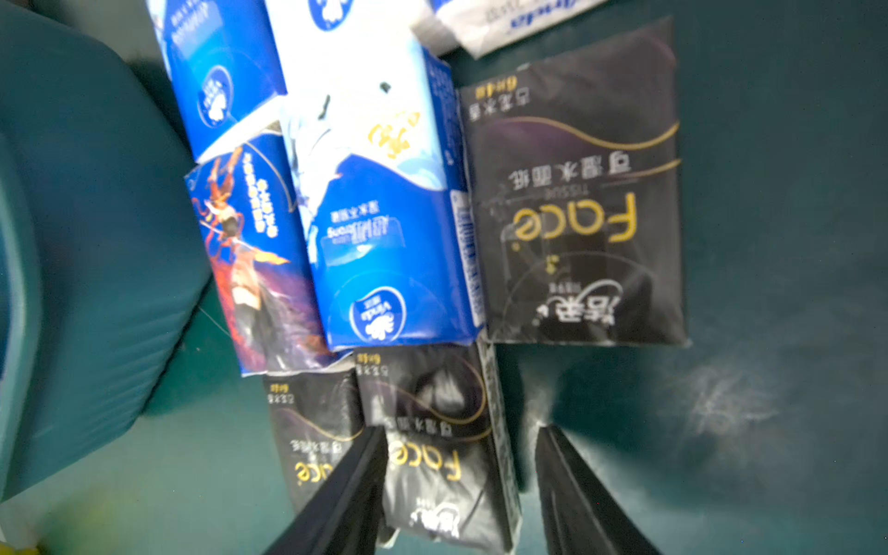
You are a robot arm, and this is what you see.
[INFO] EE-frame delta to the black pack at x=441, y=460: left 2mm / down 2mm / back 1mm
